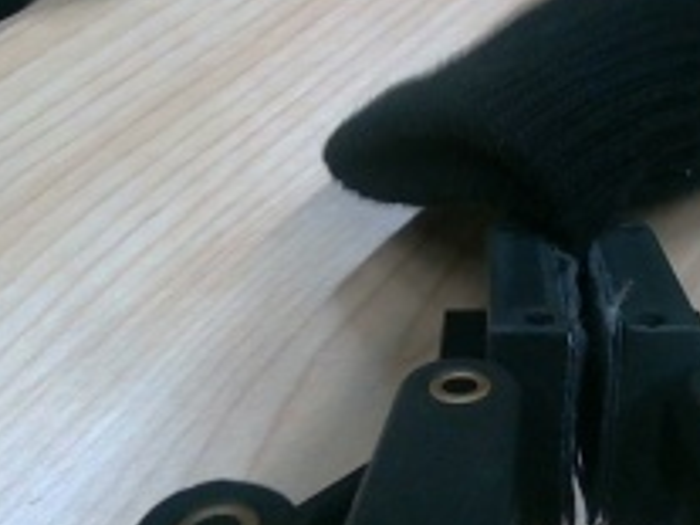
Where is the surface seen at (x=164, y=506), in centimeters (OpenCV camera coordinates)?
(-1.5, 2.0, 6.6)

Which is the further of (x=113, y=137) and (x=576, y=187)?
(x=113, y=137)

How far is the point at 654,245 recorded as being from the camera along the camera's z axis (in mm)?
90

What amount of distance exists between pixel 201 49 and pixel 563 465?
13.5 cm

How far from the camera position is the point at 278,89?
171mm

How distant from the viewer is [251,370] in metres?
0.137

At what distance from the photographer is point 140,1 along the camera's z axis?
0.187m

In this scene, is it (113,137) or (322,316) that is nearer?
(322,316)

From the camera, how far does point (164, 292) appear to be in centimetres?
14.6

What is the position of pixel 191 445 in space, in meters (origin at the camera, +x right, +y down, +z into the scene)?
(-0.026, 0.031, 0.131)

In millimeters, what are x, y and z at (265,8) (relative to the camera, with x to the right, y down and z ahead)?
(-20, -62, 184)

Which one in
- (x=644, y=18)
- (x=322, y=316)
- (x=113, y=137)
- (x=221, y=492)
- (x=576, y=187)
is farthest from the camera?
(x=113, y=137)

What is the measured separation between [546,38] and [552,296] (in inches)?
2.11

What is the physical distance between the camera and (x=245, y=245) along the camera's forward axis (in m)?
0.150

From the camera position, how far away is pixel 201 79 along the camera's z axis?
173 millimetres

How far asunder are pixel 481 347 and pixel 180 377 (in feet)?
0.223

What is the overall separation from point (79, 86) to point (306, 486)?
10.3 cm

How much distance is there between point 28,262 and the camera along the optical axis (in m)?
0.151

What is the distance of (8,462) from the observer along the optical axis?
132 mm

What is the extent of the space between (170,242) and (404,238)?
45 millimetres

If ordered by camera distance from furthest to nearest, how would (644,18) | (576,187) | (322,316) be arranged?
1. (322,316)
2. (644,18)
3. (576,187)

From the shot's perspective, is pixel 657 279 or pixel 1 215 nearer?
pixel 657 279

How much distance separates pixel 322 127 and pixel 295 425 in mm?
67
